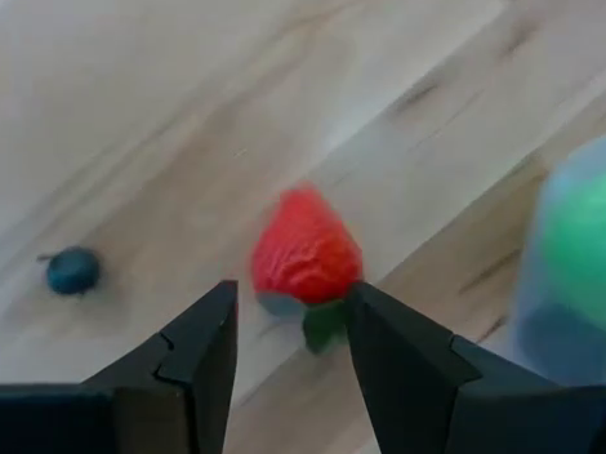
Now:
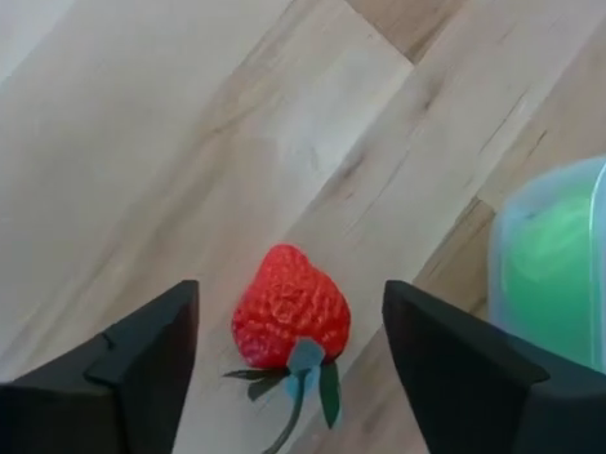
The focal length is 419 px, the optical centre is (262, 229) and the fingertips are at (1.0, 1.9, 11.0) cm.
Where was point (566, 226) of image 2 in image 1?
out of view
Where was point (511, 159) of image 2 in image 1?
[580, 122]
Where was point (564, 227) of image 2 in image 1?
out of view
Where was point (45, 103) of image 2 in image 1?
out of view
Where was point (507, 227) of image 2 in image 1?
[555, 190]
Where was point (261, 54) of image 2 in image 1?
out of view
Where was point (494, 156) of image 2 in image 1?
[567, 113]
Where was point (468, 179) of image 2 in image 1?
[533, 133]
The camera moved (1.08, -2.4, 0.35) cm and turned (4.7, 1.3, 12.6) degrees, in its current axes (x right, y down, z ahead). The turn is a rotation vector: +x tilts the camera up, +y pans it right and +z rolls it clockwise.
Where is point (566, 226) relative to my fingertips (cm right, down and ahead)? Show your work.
Same point in image 1: out of view, so can't triangulate
Depth ~ 11.0 cm
Right of the camera = (x - centre x) * depth / focal length = (566 - 262) * 11.0 / 419 = 8.0 cm
Down from the camera = (y - centre y) * depth / focal length = (226 - 229) * 11.0 / 419 = -0.1 cm
Offset = (right, down, depth) - fingertips = (8.0, -0.1, 11.0) - (1.0, 1.9, 11.0) = (7.0, -2.0, 0.0) cm
Between the fingers? no
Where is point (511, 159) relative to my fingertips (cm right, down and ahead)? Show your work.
Same point in image 1: (580, 122)
Lens distortion: small
Corrected for the turn = (580, 122) rotated by (-4.7, -1.3, -12.6) degrees = (532, 96)
Parallax in y = 96 - 159 = -63 px
Pixels from centre = 96 - 229 = -133 px
Depth = (focal length * move down - pixels from centre * move ahead) / parallax = (419 * (-2.4) - (-133) * 0.35) / (-63) = (-1005.6 - (-46.55)) / (-63) = -959.05 / (-63) = 15.2 cm
Right of the camera = (x - centre x) * depth / focal length = (511 - 262) * 15.2 / 419 = 9.0 cm
Down from the camera = (y - centre y) * depth / focal length = (159 - 229) * 15.2 / 419 = -2.5 cm
Offset = (right, down, depth) - fingertips = (9.0, -2.5, 15.2) - (1.0, 1.9, 11.0) = (8.0, -4.4, 4.2) cm
Between the fingers? no
